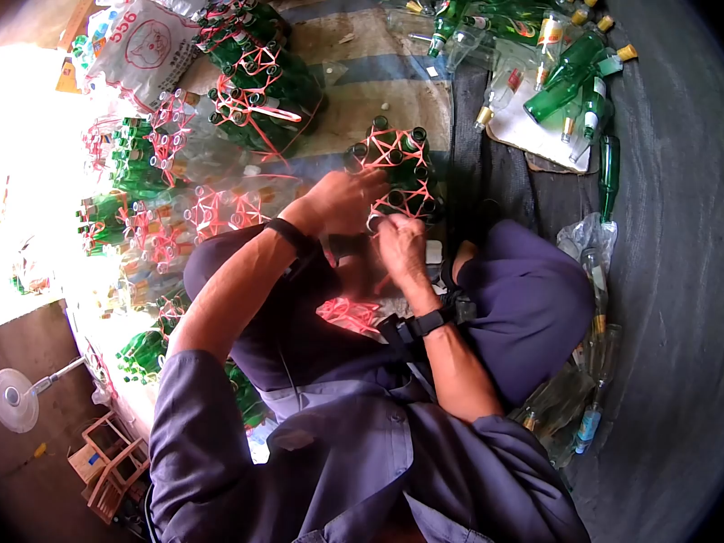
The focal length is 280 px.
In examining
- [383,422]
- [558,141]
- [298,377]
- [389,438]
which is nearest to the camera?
[389,438]

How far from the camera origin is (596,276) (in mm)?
567

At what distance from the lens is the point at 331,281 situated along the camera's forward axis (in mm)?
590

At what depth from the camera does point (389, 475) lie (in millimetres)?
201

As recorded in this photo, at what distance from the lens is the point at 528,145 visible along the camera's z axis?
1.948 ft

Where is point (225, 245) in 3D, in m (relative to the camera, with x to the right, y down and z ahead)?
(-0.183, -0.035, 0.341)

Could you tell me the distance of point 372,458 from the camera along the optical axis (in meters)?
0.23

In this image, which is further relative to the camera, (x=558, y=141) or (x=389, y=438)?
(x=558, y=141)

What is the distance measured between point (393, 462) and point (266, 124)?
0.67 m

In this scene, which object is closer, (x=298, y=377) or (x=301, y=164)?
(x=298, y=377)

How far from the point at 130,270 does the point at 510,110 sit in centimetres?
118.8

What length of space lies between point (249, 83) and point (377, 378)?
702 mm

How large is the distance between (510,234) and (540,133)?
0.36 m

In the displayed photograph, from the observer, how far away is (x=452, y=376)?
0.33 m

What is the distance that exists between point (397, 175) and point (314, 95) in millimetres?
303

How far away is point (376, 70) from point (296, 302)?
2.145 feet

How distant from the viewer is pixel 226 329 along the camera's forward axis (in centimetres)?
27.2

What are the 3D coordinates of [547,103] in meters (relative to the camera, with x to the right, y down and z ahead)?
(0.483, -0.436, 0.505)

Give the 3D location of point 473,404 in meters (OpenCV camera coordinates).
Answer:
(0.143, 0.170, 0.309)

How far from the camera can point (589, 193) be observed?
578 mm

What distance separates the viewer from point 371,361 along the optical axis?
41.5 cm

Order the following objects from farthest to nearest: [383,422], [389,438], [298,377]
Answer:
[298,377] > [383,422] > [389,438]

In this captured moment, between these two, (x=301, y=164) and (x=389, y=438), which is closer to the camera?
(x=389, y=438)
